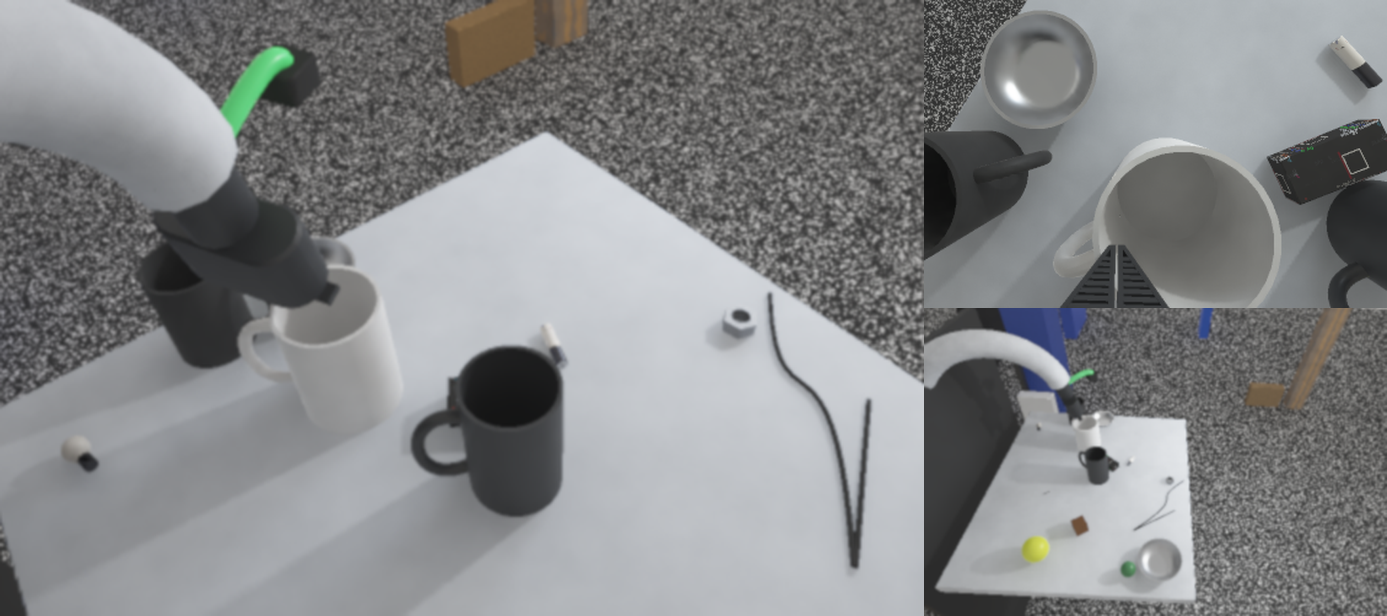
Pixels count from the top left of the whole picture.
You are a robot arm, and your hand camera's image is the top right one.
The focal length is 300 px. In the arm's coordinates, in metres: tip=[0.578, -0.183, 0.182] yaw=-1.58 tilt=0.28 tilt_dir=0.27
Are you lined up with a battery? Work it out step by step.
Battery: pixel (1355, 63)
Spot straight below the gripper: (1128, 199)
Gap right in the picture ≈ 0.168 m
Gap up in the picture ≈ 0.110 m
Picture right, in the arm's axes = (cos(yaw), sin(yaw)) = (cos(-1.58), sin(-1.58)) = (-0.009, -1.000)
Picture up, in the arm's axes = (-sin(yaw), cos(yaw)) = (1.000, -0.009)
Move = gap right × picture right + gap up × picture up = 0.168 × (-0.009, -1.000) + 0.110 × (1.000, -0.009) = (0.108, -0.169) m
Goal = tip + move = (0.578, -0.183) + (0.108, -0.169) = (0.686, -0.352) m
Length of the move = √(0.108² + (-0.169)²) = 0.201 m
Lined up (within 0.02 m)? 0.201 ≥ 0.02, so no
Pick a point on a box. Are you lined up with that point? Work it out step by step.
Box: pixel (1334, 161)
Spot straight below the gripper: (1128, 199)
Gap right in the picture ≈ 0.145 m
Gap up in the picture ≈ 0.037 m
Picture right, in the arm's axes = (cos(yaw), sin(yaw)) = (cos(-1.58), sin(-1.58)) = (-0.009, -1.000)
Picture up, in the arm's axes = (-sin(yaw), cos(yaw)) = (1.000, -0.009)
Move = gap right × picture right + gap up × picture up = 0.145 × (-0.009, -1.000) + 0.037 × (1.000, -0.009) = (0.036, -0.145) m
Goal = tip + move = (0.578, -0.183) + (0.036, -0.145) = (0.614, -0.328) m
Length of the move = √(0.036² + (-0.145)²) = 0.149 m
Lined up (within 0.02 m)? 0.149 ≥ 0.02, so no
